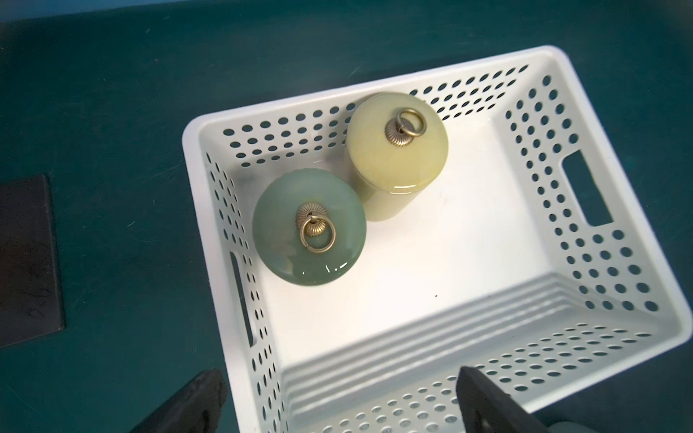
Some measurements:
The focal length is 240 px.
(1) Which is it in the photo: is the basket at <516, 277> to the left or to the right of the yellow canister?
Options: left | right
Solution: right
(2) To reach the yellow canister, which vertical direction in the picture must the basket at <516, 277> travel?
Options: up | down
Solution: up
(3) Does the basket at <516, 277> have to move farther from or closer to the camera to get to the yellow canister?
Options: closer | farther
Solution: closer
